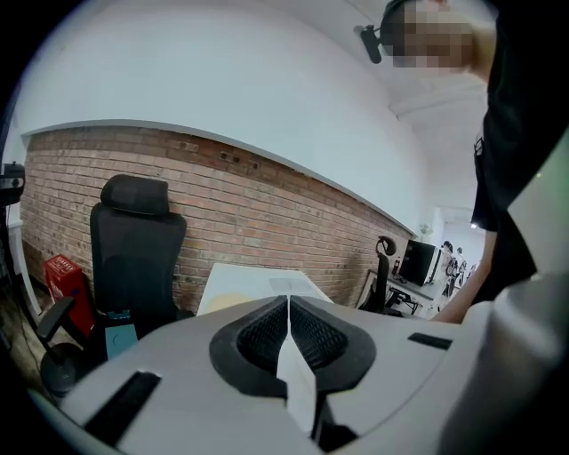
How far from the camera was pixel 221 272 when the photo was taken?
2.194 feet

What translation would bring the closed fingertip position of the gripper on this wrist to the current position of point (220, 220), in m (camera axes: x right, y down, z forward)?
(-0.396, -0.097, 0.628)

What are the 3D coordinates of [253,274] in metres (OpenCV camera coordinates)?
(-0.197, 0.271, 0.755)

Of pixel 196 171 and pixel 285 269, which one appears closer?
pixel 196 171

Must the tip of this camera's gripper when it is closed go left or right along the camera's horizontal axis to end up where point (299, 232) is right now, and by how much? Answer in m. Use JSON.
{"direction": "right", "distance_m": 0.079}

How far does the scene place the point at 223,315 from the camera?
6.8cm

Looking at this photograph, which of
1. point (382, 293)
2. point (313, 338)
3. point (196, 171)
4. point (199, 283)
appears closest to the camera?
point (313, 338)

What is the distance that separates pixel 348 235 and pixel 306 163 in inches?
30.83

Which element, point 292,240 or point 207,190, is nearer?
point 207,190

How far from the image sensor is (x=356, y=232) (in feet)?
4.081

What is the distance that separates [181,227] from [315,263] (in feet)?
3.168

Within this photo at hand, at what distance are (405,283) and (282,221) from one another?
60.11 inches

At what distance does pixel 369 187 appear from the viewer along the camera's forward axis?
1030mm

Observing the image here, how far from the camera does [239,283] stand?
24.35 inches

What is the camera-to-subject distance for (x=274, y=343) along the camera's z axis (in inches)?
3.06

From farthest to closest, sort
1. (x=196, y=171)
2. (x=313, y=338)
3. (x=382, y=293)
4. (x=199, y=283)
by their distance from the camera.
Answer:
(x=382, y=293), (x=199, y=283), (x=196, y=171), (x=313, y=338)

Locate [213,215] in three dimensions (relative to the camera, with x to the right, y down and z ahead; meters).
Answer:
(-0.424, -0.074, 0.717)

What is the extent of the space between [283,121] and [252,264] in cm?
90.6

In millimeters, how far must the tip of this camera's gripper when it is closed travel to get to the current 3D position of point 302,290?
474

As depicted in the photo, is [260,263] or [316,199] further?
[316,199]

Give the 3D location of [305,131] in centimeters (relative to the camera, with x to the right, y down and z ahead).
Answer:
(11.2, -59.9, 71.4)

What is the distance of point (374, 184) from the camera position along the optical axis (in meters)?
1.055

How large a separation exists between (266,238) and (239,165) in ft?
1.590

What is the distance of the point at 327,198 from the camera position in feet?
3.376

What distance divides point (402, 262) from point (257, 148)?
6.427 feet

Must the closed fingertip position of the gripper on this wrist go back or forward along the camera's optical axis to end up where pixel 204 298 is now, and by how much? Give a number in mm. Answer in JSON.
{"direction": "forward", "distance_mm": 324}

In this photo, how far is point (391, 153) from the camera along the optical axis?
1138 millimetres
